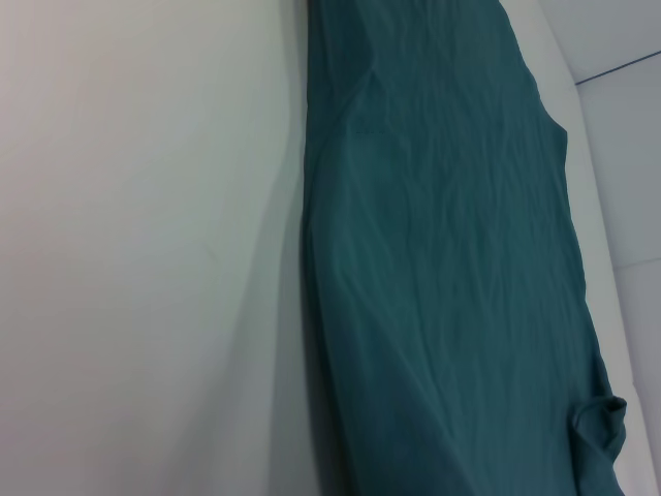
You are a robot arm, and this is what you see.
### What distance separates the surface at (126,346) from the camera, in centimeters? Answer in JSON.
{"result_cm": 15.9}

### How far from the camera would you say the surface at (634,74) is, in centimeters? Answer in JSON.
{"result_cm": 108.9}

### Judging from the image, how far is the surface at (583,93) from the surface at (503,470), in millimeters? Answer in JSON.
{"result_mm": 947}

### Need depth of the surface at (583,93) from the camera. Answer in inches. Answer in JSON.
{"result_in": 44.4}

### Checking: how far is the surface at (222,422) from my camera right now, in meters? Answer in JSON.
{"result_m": 0.182}

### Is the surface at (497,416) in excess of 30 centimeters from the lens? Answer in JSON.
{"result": true}

